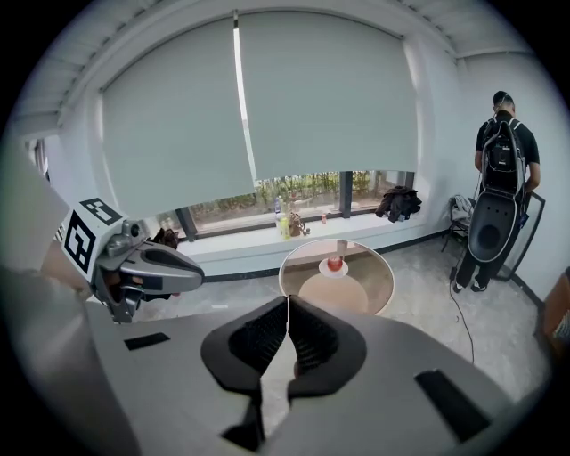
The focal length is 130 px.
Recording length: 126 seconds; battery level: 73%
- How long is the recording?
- 126 seconds
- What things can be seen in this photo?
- A round table with a red item on it, window blinds, a windowsill with bottles and a dark bundle, a person wearing a backpack-like rig, and grippers.
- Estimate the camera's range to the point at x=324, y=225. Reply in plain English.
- 135.5 cm from the camera.
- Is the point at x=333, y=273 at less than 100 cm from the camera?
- Yes.
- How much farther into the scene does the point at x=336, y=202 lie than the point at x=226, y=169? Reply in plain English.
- 44.9 cm more distance.
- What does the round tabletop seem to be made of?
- It looks like clear or tinted glass.
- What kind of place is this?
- A white-walled indoor room
